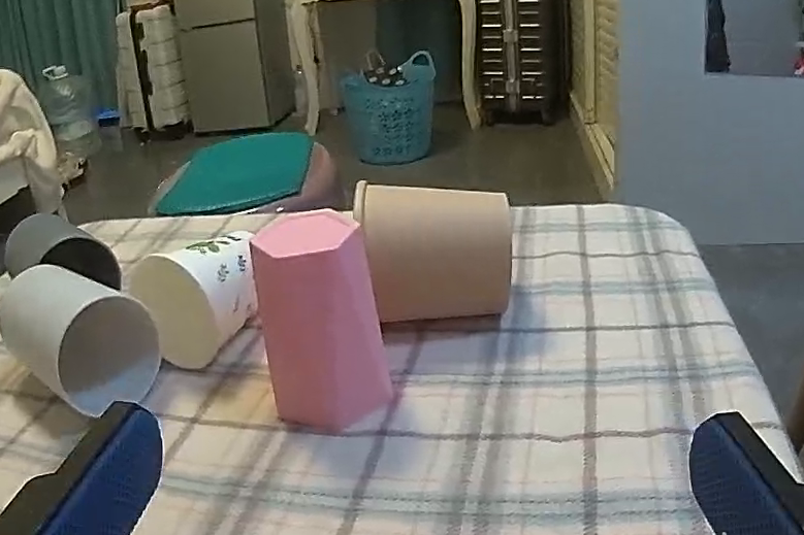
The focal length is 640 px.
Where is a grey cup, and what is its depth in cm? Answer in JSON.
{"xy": [59, 252], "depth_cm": 37.6}
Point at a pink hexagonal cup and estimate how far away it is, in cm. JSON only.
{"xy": [317, 329], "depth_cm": 28.4}
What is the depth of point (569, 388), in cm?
31.5
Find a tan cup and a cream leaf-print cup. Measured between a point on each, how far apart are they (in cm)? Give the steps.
Tan cup: pixel (436, 257), depth ≈ 34.7 cm
Cream leaf-print cup: pixel (198, 293), depth ≈ 33.0 cm
Difference across the image ≈ 13.1 cm
Depth difference = 34.7 - 33.0 = 1.7 cm
Distance = sqrt(difference across the image^2 + depth difference^2) = sqrt(13.1^2 + 1.7^2) = 13.2 cm
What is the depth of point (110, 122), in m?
3.20
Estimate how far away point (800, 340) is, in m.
1.12
